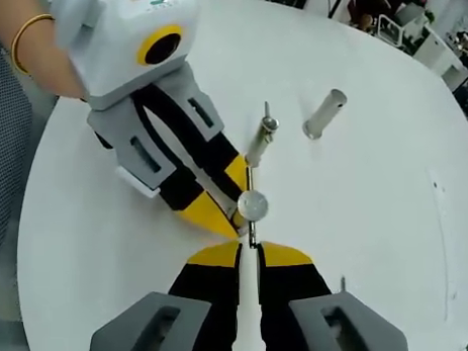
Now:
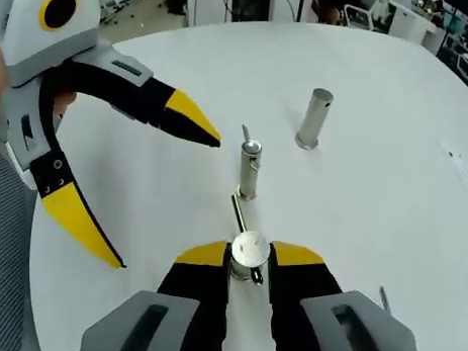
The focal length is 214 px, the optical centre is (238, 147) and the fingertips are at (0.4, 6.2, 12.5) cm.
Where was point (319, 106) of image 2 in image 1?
[332, 104]
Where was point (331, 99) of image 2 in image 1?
[344, 101]
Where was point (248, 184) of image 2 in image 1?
[255, 154]
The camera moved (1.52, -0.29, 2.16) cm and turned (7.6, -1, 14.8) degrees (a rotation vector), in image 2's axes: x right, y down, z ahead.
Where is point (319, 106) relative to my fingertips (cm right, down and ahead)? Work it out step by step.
Match in image 1: (332, 104)
Lens distortion: small
Corrected for the turn = (332, 104) rotated by (-7.6, 1, -14.8) degrees = (324, 110)
Disparity in x = 324 - 319 = 5 px, too small to triangulate
Estimated depth: about 17.8 cm
Right of the camera: about 7.1 cm
Down from the camera: about -3.6 cm
From the fingertips = (right, down, depth) - fingertips = (7.1, -3.6, 17.8) - (0.4, 6.2, 12.5) = (6.7, -9.8, 5.3) cm
Between the fingers? no
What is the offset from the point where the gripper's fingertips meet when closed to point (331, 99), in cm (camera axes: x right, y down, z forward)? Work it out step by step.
Match in image 1: (344, 101)
Lens distortion: too large to triangulate
Estimated depth: about 17.1 cm
Right of the camera: about 8.0 cm
Down from the camera: about -4.1 cm
From the fingertips = (right, down, depth) - fingertips = (8.0, -4.1, 17.1) - (0.4, 6.2, 12.5) = (7.6, -10.3, 4.6) cm
Between the fingers? no
